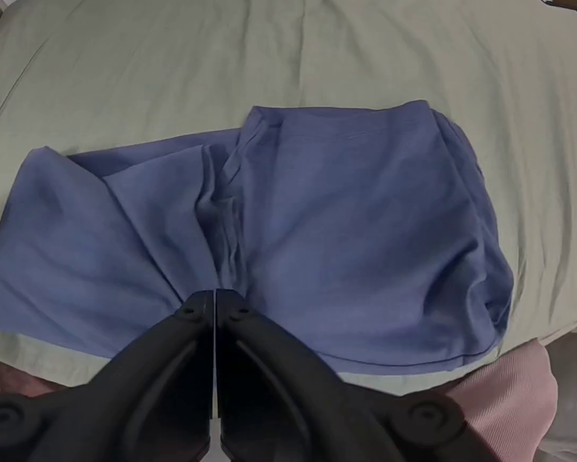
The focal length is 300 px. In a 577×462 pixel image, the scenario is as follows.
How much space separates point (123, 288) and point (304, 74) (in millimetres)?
246

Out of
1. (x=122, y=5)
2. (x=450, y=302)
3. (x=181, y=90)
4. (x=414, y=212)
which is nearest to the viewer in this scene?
(x=450, y=302)

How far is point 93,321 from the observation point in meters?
0.180

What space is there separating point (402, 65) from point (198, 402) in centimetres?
31.6

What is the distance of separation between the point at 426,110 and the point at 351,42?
129 millimetres

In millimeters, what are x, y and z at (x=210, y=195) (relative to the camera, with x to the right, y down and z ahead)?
(-54, -25, 207)

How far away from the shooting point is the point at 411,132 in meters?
0.210

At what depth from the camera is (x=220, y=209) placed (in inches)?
8.08

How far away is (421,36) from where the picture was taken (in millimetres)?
281

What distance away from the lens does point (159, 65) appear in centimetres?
29.0

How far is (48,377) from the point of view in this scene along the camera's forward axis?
181 mm

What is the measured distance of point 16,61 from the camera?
1.167ft

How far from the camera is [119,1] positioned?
37.6 cm

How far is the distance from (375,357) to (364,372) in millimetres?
13

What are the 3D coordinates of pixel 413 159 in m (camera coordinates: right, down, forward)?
(0.091, -0.047, 0.205)

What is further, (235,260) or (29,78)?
(29,78)

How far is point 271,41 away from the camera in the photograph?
11.33 inches

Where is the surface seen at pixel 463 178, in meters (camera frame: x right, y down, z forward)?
(0.129, -0.031, 0.199)

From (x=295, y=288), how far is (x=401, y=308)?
0.214ft

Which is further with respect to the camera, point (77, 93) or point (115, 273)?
point (77, 93)

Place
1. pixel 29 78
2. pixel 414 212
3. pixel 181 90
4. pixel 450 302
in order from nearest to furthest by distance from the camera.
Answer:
pixel 450 302 → pixel 414 212 → pixel 181 90 → pixel 29 78

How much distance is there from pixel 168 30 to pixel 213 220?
0.984 ft
